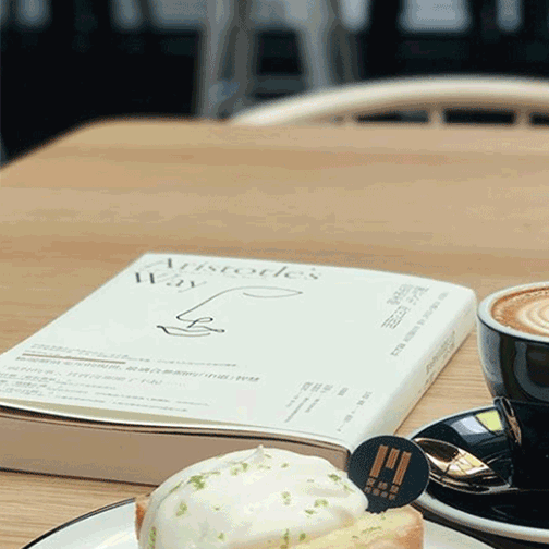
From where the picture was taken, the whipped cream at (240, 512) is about 668 mm away.
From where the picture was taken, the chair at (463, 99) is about 1711 mm away.
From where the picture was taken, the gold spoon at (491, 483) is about 787 mm away.
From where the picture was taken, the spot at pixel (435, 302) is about 995 mm away.
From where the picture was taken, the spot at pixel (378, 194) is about 1344 mm away.
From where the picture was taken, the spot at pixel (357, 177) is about 1401 mm away.
